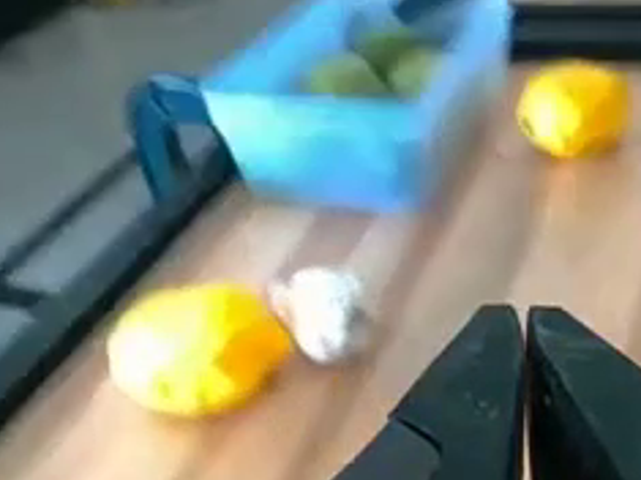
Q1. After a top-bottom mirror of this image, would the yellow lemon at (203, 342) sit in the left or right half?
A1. left

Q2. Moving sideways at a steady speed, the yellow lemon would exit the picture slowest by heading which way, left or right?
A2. right

